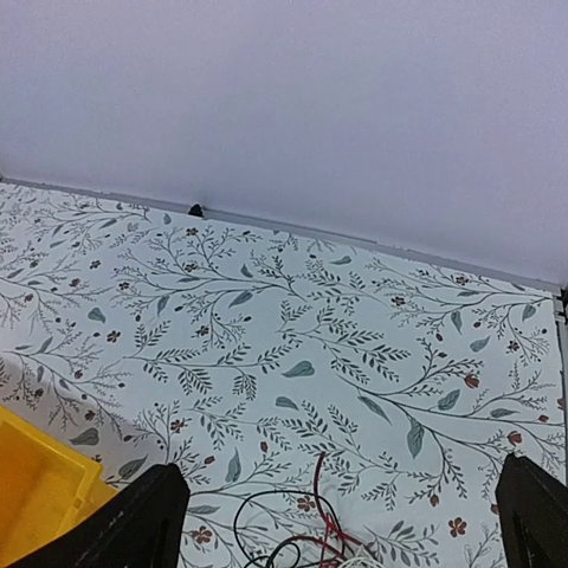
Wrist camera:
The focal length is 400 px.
**Give the end-effector-frame move to the yellow bin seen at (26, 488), all three parts. [cm] Format: JSON Count left and up and forward as positive.**
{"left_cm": 28.2, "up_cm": -19.5, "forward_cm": 9.4}

